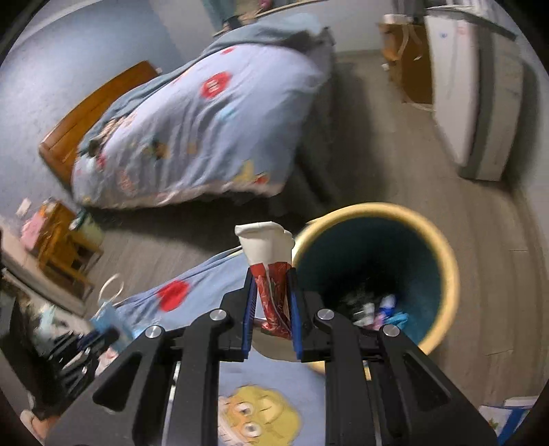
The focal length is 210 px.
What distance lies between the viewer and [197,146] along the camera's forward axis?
0.460 meters

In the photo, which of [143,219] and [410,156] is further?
[143,219]

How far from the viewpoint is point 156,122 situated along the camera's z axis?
1.670 ft

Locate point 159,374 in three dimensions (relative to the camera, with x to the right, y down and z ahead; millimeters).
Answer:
(-38, 51, 51)

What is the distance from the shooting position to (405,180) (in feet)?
2.042

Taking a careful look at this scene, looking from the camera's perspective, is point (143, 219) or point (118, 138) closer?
point (118, 138)

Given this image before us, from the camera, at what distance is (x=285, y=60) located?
1.071ft

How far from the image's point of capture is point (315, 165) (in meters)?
0.484

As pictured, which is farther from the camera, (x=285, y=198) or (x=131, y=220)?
(x=131, y=220)

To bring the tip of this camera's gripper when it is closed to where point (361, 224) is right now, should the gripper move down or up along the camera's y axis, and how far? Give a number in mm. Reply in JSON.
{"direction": "up", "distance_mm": 37}

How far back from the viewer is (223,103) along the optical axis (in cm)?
34.9

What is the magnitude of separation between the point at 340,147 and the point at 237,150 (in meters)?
0.656

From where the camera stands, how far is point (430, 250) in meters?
0.251

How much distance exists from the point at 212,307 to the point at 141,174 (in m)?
0.601

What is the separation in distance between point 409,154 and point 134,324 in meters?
1.063

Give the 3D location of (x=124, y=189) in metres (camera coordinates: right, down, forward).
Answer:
(-0.683, -0.163, 0.798)

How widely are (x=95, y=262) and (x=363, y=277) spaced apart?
1669 mm

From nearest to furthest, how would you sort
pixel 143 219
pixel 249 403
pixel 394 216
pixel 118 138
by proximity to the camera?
pixel 249 403, pixel 394 216, pixel 118 138, pixel 143 219

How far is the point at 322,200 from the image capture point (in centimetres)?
54.3

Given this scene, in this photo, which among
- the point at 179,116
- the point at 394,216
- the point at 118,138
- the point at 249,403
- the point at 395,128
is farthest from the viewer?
the point at 395,128

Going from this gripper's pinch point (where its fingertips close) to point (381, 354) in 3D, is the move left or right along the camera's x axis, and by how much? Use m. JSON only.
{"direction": "right", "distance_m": 0.040}

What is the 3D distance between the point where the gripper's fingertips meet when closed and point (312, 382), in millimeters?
203

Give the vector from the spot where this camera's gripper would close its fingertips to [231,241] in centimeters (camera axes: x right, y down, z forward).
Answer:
(-14.9, 2.1, 62.4)

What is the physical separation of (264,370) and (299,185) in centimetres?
38.8

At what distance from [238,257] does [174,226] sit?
0.684 m

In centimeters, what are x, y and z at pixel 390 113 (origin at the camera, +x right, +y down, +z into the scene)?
(63.6, -59.8, 88.2)

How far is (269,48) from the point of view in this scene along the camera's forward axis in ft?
1.277
